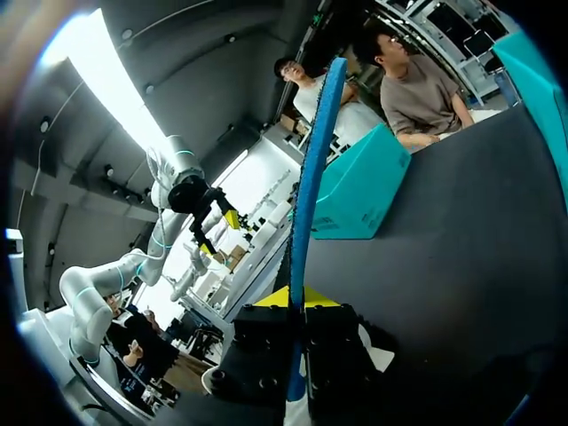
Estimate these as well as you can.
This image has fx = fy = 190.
Estimate the true distance between the surface at (320, 248) and the surface at (214, 348). (in m)
4.56
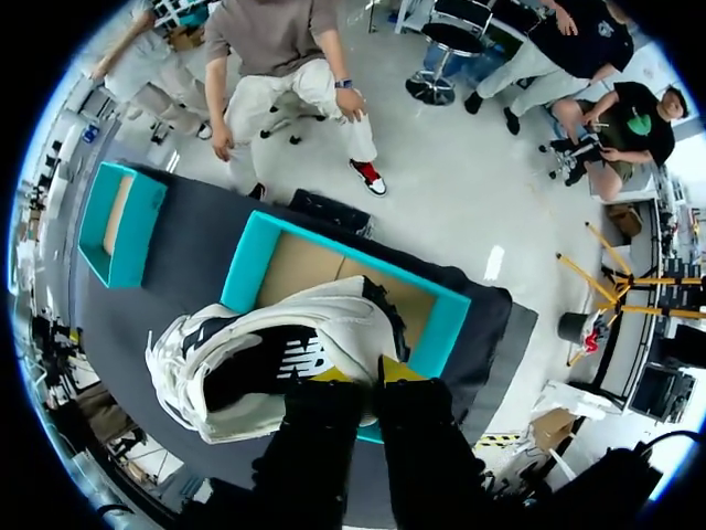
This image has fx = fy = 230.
Estimate the true distance between the surface at (395, 142) and the surface at (384, 172). (in m)
0.23
